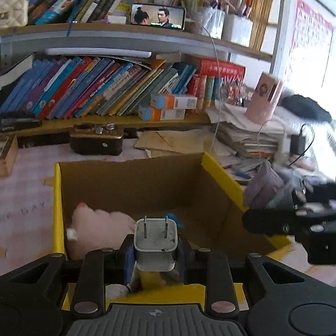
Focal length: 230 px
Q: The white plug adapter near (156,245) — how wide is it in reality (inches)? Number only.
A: 0.9
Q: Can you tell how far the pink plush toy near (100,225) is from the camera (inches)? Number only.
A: 11.0
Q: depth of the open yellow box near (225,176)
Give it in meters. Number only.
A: 0.329
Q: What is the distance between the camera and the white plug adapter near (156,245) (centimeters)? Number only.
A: 12.3
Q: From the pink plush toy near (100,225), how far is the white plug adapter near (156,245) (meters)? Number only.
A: 0.172
